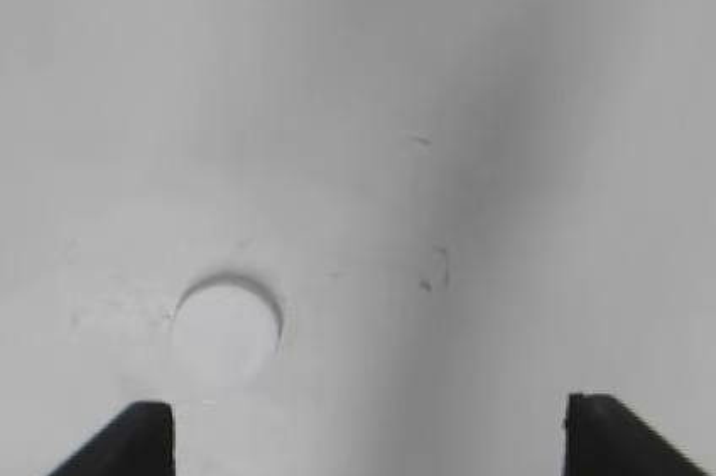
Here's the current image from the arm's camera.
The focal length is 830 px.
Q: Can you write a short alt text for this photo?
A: A small round white object on a pale, scuffed surface, with dark gripper tips in the bottom corners.
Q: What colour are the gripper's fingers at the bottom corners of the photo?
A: The gripper's fingers are black.
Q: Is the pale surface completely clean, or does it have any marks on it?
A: It has a few small dark marks and faint scuffs on it.
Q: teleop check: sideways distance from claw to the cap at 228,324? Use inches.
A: Left 2.0 in.
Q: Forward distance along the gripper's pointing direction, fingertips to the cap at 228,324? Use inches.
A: Around 6.9 in.
